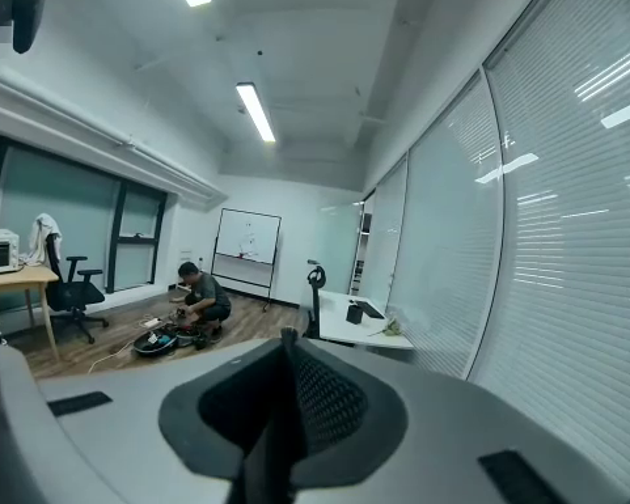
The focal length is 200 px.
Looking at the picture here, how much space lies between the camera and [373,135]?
3.497m

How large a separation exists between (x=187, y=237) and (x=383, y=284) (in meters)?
3.778

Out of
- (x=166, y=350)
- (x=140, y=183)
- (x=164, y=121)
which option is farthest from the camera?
(x=140, y=183)

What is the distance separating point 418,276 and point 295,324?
2491 millimetres

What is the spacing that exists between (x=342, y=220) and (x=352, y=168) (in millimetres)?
1199

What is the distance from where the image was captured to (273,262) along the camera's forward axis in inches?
151.99

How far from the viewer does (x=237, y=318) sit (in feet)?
9.896

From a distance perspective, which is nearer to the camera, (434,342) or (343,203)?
(434,342)

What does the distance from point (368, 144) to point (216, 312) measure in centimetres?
420.8

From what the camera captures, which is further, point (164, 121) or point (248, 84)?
point (164, 121)

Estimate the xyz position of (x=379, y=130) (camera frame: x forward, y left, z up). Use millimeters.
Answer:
(3143, -1188, 2145)

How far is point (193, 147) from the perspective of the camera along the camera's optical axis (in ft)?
9.981

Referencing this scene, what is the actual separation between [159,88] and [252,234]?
302.2 cm

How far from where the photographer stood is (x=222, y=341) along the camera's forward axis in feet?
7.300

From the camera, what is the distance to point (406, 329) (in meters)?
1.393

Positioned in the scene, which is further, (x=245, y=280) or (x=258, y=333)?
(x=245, y=280)

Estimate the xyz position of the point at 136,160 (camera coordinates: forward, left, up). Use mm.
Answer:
(1952, 2451, 1268)

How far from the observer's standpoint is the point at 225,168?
410.5 centimetres

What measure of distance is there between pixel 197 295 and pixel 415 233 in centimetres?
249.4

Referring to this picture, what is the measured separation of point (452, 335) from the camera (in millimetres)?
900

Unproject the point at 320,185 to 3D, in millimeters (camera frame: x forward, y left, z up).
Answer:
(4115, -127, 1428)

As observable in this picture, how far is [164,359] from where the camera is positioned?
1505mm

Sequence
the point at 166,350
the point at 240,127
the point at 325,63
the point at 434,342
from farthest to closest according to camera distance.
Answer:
the point at 240,127 → the point at 325,63 → the point at 166,350 → the point at 434,342
